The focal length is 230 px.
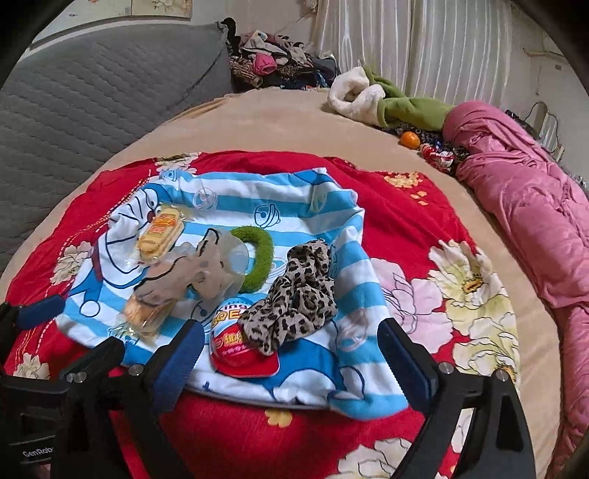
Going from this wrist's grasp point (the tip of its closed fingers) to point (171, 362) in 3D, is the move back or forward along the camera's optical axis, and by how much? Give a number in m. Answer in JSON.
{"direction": "back", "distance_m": 0.053}

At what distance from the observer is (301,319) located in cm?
15.6

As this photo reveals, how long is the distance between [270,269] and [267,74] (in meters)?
1.59

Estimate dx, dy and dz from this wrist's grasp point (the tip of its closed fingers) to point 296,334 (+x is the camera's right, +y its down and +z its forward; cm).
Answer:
(0.2, 1.8, 2.5)

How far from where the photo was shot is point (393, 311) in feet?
0.70

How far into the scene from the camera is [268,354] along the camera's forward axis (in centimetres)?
14.5

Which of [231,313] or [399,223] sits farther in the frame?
[399,223]

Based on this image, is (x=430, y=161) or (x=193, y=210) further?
(x=430, y=161)

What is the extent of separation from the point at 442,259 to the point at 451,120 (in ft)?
1.71

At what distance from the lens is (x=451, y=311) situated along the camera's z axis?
20.8 centimetres

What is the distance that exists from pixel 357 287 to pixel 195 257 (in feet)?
0.43

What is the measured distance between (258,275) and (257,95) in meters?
1.16

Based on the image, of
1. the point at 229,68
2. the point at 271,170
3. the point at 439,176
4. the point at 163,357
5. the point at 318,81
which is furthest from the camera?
the point at 318,81

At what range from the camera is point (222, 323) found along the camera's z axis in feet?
0.52

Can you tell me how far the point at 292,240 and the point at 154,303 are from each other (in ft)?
0.56

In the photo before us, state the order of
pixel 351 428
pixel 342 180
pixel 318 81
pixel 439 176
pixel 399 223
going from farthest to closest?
pixel 318 81 > pixel 439 176 > pixel 342 180 > pixel 399 223 > pixel 351 428

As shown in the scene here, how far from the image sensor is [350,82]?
0.68m

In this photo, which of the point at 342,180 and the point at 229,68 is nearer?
the point at 342,180

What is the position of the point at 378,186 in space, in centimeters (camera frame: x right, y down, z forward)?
(13.1, -10.7, 31.3)

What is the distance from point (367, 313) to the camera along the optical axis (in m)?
0.16

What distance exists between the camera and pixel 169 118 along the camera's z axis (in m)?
0.77

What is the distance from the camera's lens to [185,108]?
2.796 feet

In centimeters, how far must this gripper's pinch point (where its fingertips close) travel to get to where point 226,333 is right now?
5.7

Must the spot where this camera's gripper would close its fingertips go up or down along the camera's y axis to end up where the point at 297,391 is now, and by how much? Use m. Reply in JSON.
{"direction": "down", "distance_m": 0.059}

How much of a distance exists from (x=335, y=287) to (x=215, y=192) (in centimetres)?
19.2

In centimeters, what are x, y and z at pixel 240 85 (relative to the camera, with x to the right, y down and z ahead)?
(-36.2, -121.5, 122.5)

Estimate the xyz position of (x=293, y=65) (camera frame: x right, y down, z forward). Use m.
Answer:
(0.012, -1.415, 1.220)
